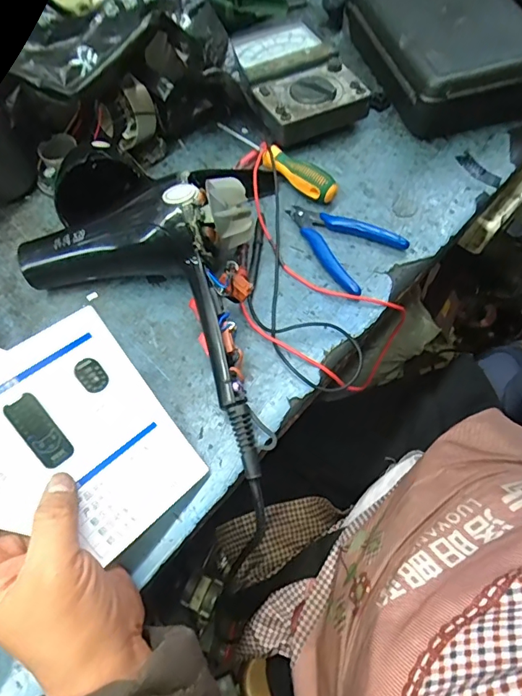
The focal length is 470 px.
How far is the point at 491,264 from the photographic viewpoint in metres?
1.231

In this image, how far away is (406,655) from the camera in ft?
0.725

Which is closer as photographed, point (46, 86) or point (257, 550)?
point (46, 86)

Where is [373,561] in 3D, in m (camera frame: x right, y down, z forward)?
(0.085, 0.161, 0.347)

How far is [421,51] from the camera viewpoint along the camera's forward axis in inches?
19.74

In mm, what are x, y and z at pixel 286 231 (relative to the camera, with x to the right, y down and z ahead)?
(25, -116, 467)

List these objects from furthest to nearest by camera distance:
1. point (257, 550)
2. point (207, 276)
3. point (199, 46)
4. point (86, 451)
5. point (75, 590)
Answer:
point (257, 550)
point (199, 46)
point (207, 276)
point (86, 451)
point (75, 590)

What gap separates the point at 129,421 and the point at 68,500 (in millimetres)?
68

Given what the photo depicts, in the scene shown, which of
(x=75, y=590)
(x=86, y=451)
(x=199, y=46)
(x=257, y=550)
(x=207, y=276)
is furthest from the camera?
(x=257, y=550)

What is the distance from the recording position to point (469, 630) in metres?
0.208

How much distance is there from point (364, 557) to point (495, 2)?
25.96 inches

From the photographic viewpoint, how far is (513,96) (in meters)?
0.515

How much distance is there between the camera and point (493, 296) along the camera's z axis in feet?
4.234

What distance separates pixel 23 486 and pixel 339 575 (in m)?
0.258

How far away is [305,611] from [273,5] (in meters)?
0.719

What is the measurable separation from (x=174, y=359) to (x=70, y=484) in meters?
0.141

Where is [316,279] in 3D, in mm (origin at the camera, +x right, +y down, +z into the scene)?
(53, -64, 439)

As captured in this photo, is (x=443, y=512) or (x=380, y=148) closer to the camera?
(x=443, y=512)

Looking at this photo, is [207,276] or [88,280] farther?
[88,280]

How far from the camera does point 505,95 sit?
1.672 feet

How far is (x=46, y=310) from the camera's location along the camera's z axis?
1.443 feet

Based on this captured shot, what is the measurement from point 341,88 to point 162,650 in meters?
0.529

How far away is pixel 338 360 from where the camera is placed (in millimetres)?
401
